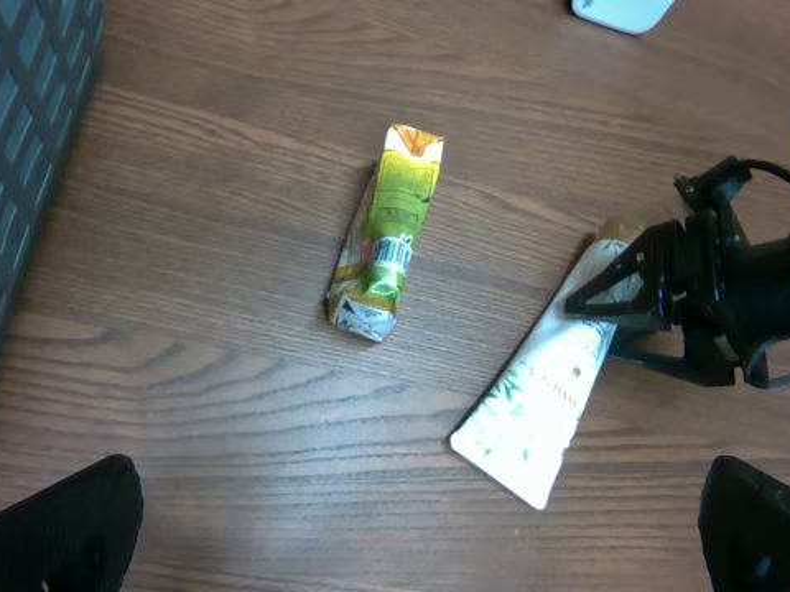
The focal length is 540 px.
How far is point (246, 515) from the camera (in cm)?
30.5
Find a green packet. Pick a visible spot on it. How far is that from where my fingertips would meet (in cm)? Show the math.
Where the fingertips would meet: at (406, 486), depth ~ 9.5 cm
Green packet: at (367, 285), depth ~ 31.2 cm
Forward = object depth - fingertip depth = 31.2 - 9.5 = 21.7 cm
Right of the fingertips ~ -2.5 cm
Down from the fingertips ~ -4.1 cm
Straight-line distance = sqrt(forward**2 + right**2 + down**2) = sqrt(21.7**2 + (-2.5)**2 + (-4.1)**2) = 22.2 cm
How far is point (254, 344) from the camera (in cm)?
33.5
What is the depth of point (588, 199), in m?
0.44
